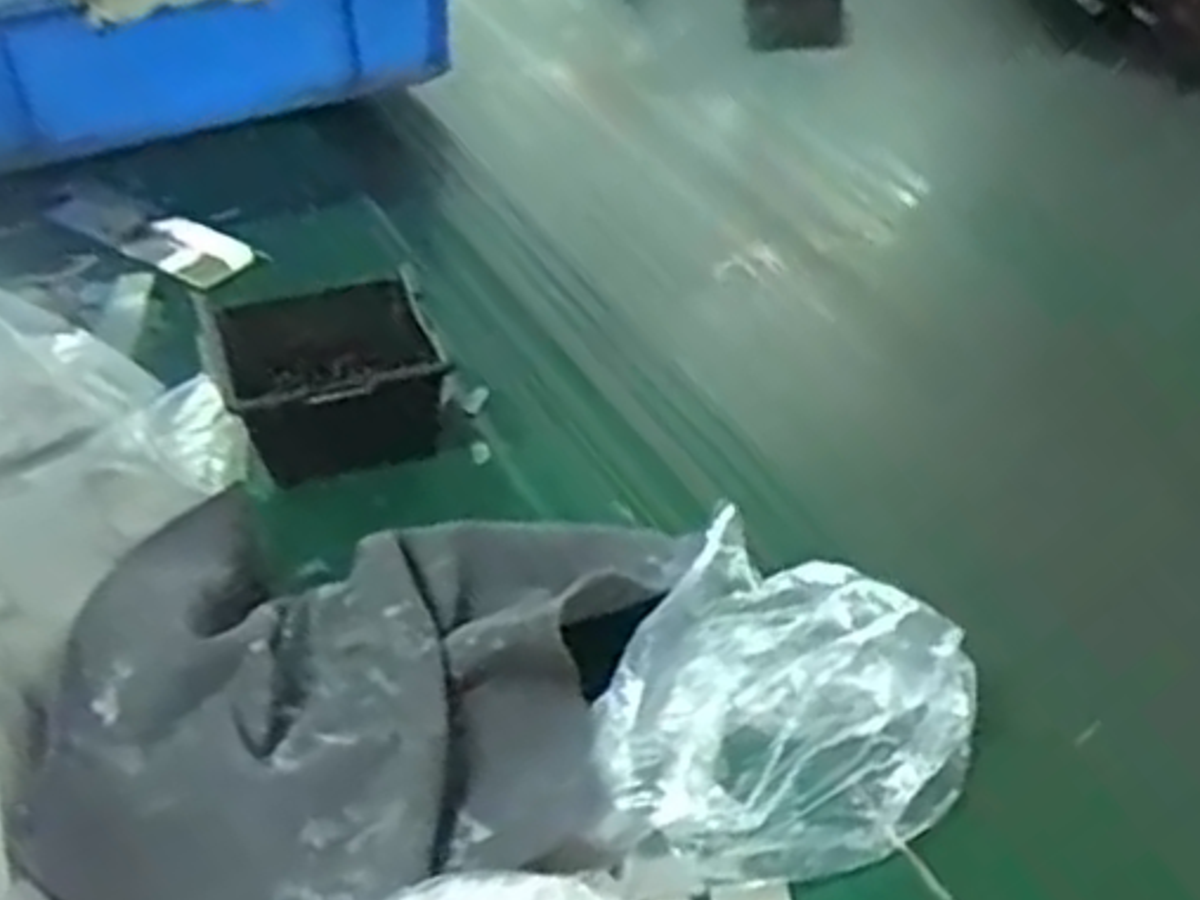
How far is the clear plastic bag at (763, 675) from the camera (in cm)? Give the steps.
Edge pixels: (728, 504), (726, 885)
Actual span: about 16.9 cm
Span in the image = sqrt((728 - 726)^2 + (885 - 504)^2) = 381 px
Focal length: about 1390 px
Distance = focal length * actual span / span in the image = 1390 * 16.9 / 381 = 61.7 cm
